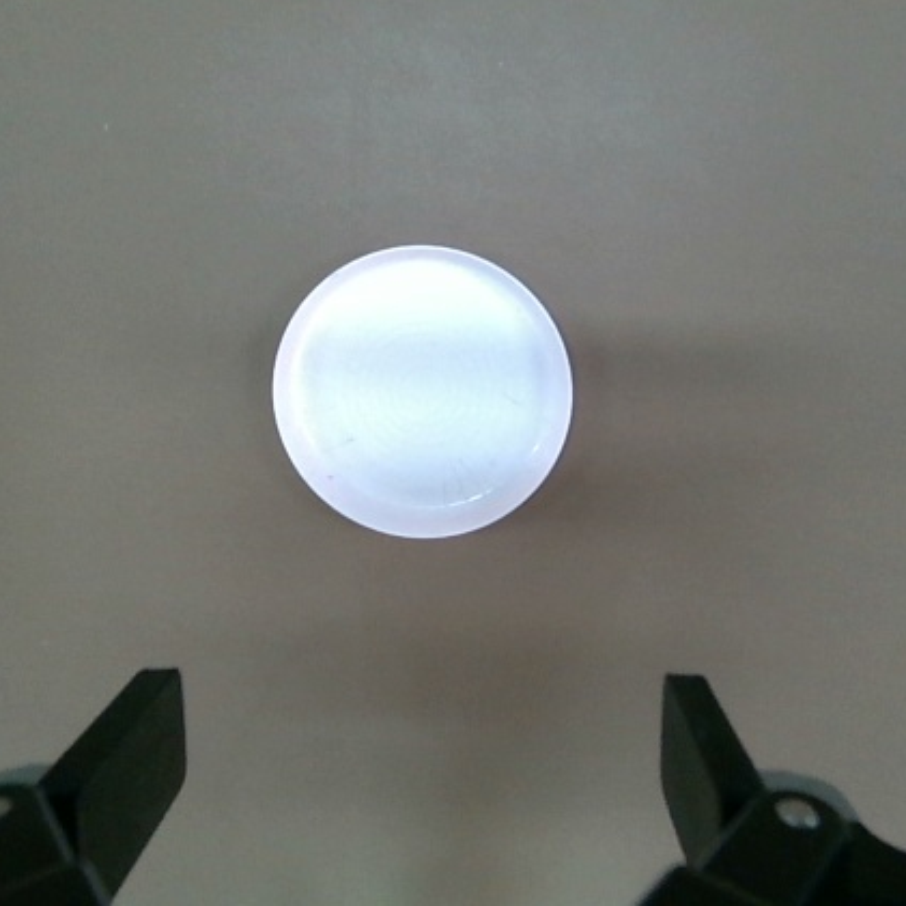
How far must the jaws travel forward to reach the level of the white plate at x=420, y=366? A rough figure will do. 0.37 metres
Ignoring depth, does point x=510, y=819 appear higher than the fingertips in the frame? no
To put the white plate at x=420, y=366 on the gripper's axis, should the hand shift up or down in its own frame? up
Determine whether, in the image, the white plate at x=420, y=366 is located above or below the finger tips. above
